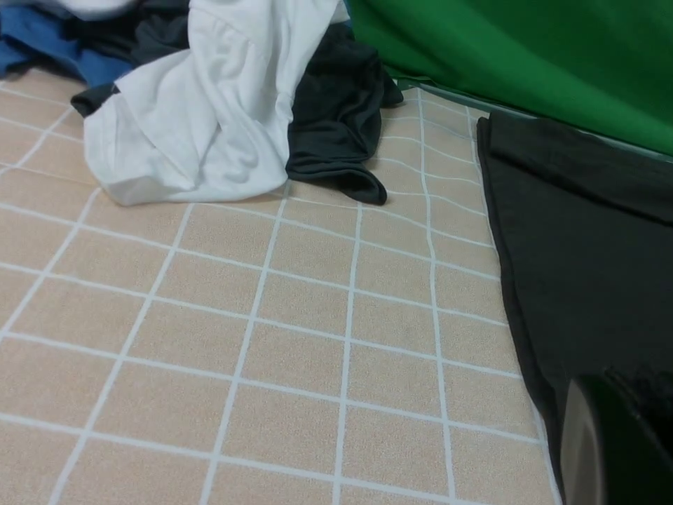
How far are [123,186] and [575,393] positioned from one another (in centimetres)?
29.5

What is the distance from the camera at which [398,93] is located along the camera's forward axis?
0.542 meters

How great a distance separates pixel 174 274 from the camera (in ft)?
1.050

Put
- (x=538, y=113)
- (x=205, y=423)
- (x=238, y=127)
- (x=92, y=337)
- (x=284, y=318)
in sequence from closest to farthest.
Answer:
(x=205, y=423), (x=92, y=337), (x=284, y=318), (x=238, y=127), (x=538, y=113)

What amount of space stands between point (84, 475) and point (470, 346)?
0.190 m

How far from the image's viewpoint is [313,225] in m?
0.380

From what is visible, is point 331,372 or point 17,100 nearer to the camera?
point 331,372

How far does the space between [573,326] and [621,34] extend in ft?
1.113

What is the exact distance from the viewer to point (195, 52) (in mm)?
415

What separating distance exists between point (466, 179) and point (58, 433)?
334 millimetres

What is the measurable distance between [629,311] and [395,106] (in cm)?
26.4

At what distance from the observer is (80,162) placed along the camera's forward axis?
37.8cm

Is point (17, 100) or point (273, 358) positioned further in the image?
point (17, 100)

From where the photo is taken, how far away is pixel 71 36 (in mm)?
469

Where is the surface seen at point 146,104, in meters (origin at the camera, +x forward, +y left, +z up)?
(0.397, 0.115, 0.090)

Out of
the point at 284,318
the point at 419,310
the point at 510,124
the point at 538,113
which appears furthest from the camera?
the point at 538,113

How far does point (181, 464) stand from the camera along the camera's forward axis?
0.786ft

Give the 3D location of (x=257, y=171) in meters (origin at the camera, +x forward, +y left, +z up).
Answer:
(0.394, 0.048, 0.050)

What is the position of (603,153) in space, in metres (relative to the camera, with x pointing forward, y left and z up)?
(0.564, -0.244, 0.090)

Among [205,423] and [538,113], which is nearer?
[205,423]

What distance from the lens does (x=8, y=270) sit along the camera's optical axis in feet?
0.973

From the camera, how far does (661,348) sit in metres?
0.366

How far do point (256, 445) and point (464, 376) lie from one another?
0.112 m
